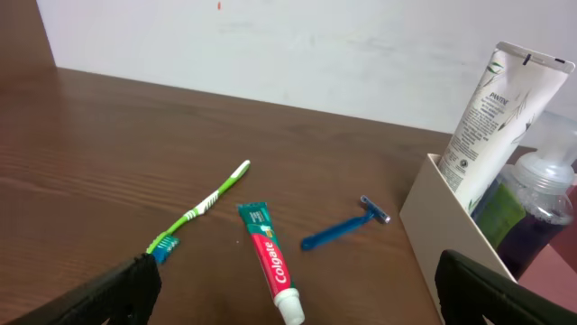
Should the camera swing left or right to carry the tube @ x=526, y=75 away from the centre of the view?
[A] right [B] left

B

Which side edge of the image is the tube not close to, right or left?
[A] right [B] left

B

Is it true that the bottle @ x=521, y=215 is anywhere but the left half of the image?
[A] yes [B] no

A

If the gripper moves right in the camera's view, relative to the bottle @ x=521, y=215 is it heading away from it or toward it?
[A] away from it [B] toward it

B

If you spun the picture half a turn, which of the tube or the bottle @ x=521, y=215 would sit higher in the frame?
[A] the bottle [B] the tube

A

